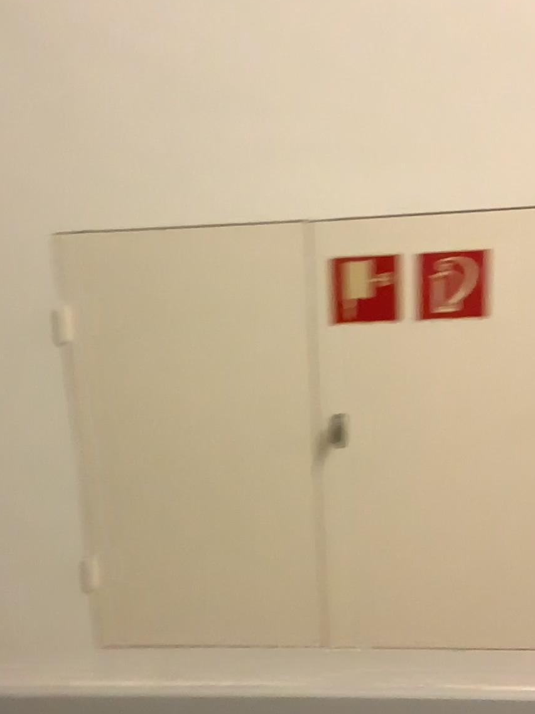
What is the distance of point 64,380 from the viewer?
85.5 inches

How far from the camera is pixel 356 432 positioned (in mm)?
2178

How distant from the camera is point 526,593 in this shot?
226 cm

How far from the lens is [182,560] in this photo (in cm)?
227

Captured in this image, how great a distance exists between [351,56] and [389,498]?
0.93 metres

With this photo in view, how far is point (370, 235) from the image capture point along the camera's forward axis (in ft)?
6.82

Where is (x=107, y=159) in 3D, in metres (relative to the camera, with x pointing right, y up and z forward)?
(-0.33, 0.40, 2.06)

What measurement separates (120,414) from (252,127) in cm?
67

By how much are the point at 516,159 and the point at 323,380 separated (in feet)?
1.93

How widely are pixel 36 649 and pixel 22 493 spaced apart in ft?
1.30

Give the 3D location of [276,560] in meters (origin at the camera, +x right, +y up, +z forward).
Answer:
(0.02, -0.46, 2.26)

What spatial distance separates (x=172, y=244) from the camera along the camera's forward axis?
6.87 ft

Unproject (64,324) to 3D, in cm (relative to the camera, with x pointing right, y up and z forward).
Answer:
(-43, 7, 214)

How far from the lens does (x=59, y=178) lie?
207 cm

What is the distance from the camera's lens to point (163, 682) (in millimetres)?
2337

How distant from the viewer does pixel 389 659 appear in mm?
2314

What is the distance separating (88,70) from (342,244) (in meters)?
0.62
